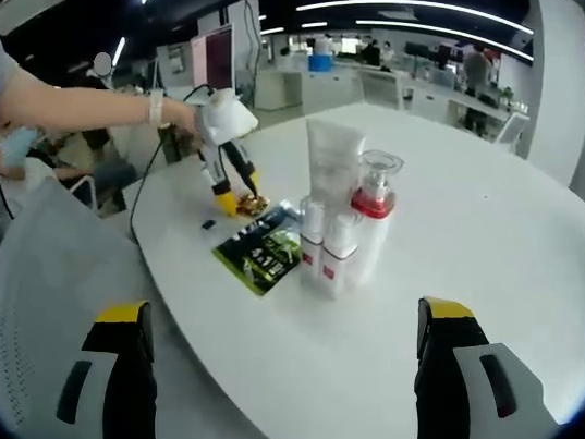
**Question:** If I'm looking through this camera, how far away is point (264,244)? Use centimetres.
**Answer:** 33.7

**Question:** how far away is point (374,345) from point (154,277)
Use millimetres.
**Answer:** 304

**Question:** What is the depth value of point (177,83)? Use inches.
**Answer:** 141.9

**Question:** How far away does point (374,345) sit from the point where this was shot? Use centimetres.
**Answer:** 21.3

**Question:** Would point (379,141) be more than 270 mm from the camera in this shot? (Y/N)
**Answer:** Y.

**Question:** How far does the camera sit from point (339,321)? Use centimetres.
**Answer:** 24.2

